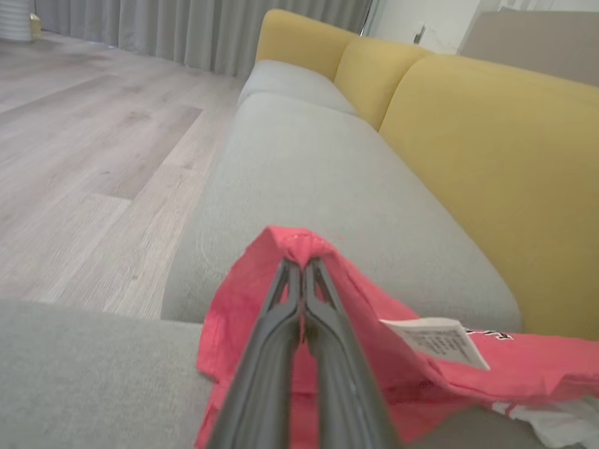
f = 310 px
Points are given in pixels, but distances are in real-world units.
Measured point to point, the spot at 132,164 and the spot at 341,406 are 1.376 meters apart.
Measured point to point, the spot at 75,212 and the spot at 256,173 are 0.665 meters apart.
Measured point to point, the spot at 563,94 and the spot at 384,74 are 0.931 meters apart.
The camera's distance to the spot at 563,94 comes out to 0.606 meters.
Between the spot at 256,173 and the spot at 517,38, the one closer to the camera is the spot at 256,173.
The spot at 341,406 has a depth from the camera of 0.057 meters.
